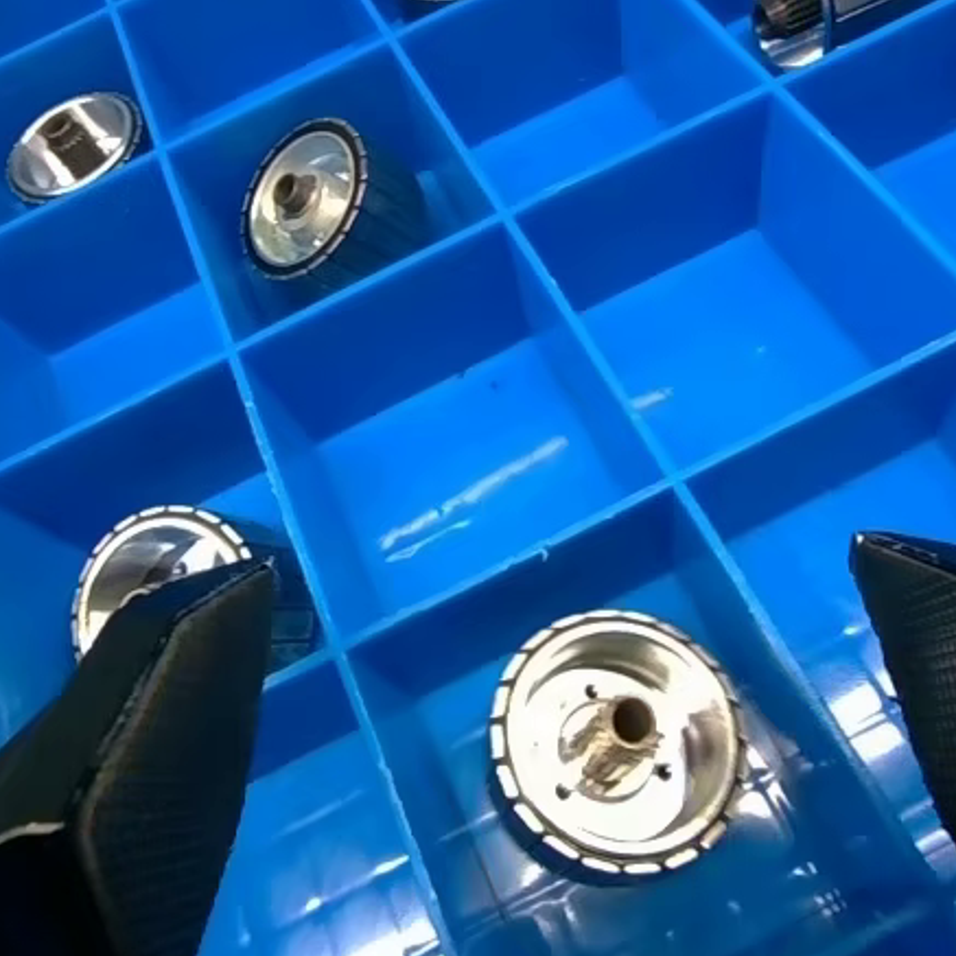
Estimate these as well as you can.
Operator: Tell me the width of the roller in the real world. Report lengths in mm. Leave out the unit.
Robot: 35
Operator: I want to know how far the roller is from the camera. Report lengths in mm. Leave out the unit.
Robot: 119
